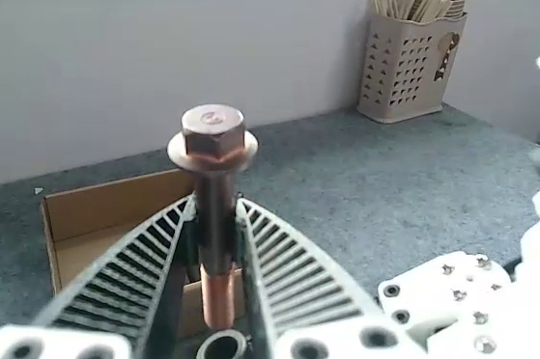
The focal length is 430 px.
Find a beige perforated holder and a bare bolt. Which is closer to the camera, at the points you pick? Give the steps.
Beige perforated holder: at (410, 55), depth: about 63.7 cm
Bare bolt: at (213, 127), depth: about 9.8 cm
Comparison: 9.8 < 63.7
Closer to the camera: bare bolt
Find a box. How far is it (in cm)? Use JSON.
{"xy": [86, 219], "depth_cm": 41.0}
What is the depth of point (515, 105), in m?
0.990
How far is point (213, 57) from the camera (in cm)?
55.9
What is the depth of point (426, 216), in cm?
47.3
